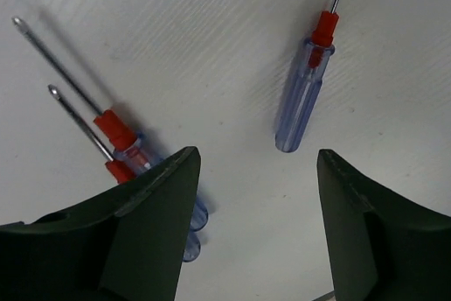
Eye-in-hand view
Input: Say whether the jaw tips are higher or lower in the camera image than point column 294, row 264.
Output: higher
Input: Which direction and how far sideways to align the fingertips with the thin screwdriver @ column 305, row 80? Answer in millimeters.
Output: 23 mm to the right
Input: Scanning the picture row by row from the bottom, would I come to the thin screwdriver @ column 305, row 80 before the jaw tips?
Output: no
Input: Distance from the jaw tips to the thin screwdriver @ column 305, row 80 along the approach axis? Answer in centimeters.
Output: 4.3 cm
